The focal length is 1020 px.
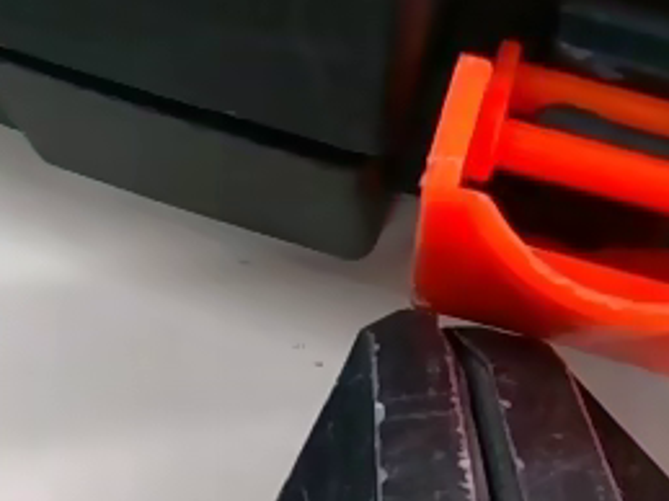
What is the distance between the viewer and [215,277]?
0.373ft

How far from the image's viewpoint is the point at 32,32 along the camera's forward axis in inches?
3.45

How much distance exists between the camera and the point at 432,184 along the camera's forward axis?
6.9 cm

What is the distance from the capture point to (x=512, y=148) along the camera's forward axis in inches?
2.89

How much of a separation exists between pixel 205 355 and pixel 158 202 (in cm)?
1.9

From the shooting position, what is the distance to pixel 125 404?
0.355 ft

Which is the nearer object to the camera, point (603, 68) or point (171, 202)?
point (603, 68)

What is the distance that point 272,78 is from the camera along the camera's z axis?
8.2cm

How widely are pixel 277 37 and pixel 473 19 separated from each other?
1.6cm

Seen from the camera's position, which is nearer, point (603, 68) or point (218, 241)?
point (603, 68)

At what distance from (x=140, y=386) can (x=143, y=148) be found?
0.025 metres

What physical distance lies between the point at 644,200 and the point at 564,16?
0.015 m

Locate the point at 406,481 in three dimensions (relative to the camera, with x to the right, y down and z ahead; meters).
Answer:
(0.005, 0.015, 0.065)

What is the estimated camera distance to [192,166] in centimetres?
10.3

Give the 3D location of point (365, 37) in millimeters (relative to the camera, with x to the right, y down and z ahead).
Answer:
(2, -15, 75)

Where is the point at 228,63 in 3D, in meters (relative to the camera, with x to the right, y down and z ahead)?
(-0.008, -0.015, 0.082)

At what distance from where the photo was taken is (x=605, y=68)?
3.06 inches

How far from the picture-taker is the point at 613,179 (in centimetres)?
7.4

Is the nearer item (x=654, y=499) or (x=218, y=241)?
(x=654, y=499)
